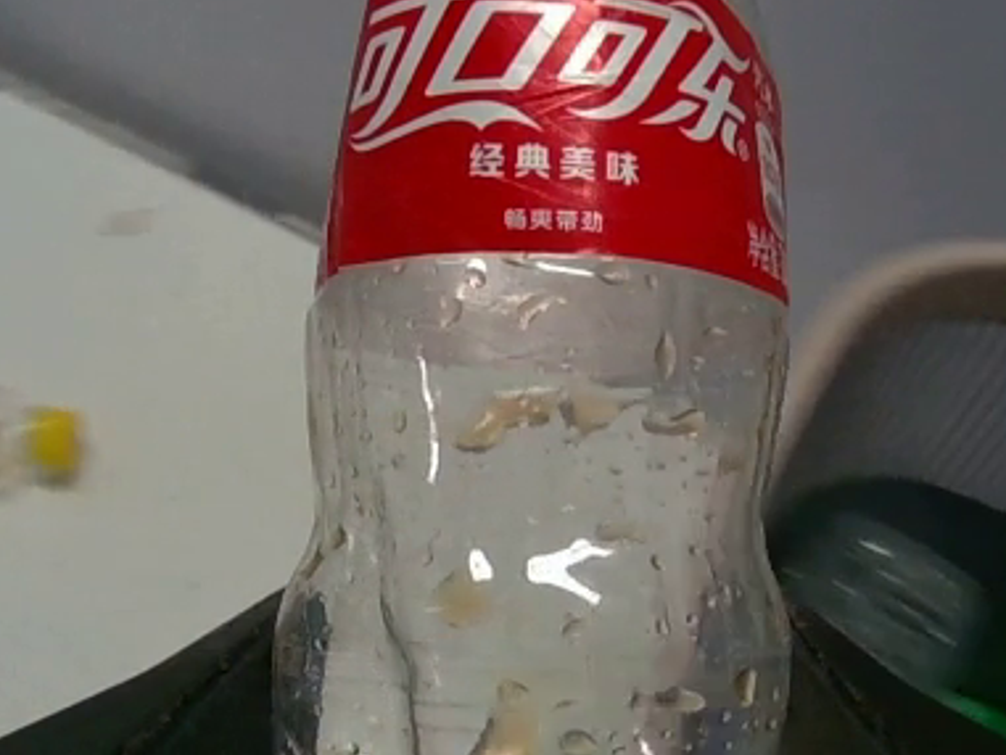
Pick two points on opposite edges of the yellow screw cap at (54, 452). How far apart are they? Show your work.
Real size ≈ 3.8 cm
Opposite edges: (54, 407), (54, 479)
Size in the image = 479 - 407 = 72 px
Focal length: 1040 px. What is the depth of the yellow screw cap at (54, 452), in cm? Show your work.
Distance = focal length * real size / size in the image = 1040 * 3.8 / 72 = 54.9 cm
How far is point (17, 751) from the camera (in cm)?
8.8
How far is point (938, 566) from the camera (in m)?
0.404
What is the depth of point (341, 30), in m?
0.556
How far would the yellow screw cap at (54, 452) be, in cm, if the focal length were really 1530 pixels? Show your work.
Distance = focal length * real size / size in the image = 1530 * 3.8 / 72 = 80.8 cm
